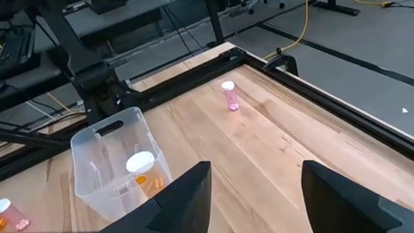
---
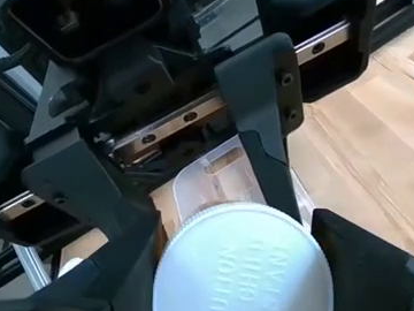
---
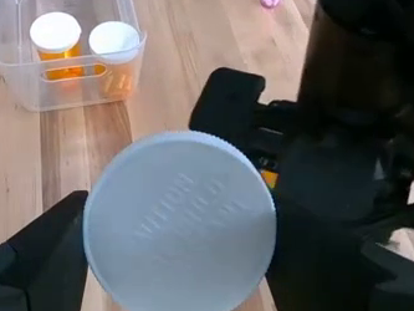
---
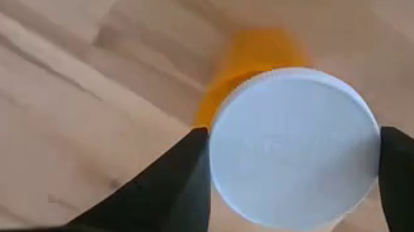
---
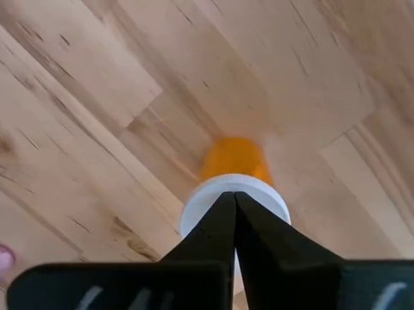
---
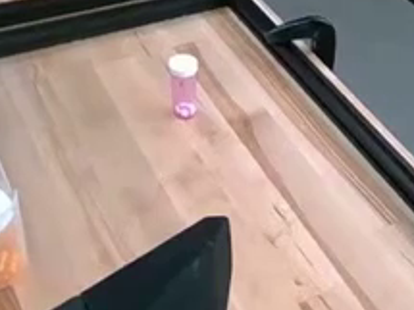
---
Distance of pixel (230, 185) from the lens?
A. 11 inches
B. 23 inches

B.

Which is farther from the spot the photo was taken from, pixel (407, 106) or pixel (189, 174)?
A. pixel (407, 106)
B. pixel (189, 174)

A.

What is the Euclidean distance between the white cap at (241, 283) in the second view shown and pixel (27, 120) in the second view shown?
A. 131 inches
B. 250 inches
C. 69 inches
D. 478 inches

A.

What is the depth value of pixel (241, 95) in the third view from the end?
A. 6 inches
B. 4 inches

B.

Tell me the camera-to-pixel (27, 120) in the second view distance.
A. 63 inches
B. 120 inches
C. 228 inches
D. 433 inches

B.

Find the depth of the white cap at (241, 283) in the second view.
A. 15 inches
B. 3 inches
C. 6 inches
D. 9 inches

B.

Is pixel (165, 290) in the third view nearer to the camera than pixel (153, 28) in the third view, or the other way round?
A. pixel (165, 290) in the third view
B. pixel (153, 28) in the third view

A.

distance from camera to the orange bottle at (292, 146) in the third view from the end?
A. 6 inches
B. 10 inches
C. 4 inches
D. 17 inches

C.

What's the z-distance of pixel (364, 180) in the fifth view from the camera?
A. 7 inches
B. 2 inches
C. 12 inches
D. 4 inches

A.

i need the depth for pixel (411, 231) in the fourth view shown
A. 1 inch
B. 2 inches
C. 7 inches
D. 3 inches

D.

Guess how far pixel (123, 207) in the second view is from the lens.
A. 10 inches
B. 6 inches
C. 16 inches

B.

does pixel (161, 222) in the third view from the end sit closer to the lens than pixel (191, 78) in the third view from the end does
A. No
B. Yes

B.

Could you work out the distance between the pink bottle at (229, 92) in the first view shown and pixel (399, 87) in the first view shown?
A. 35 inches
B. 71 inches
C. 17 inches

B.

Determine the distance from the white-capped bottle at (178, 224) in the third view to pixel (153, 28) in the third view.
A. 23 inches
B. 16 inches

B.

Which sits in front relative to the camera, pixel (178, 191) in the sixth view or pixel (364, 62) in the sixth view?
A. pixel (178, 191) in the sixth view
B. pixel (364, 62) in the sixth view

A.

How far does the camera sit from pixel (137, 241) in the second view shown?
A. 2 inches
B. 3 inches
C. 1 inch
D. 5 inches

B.

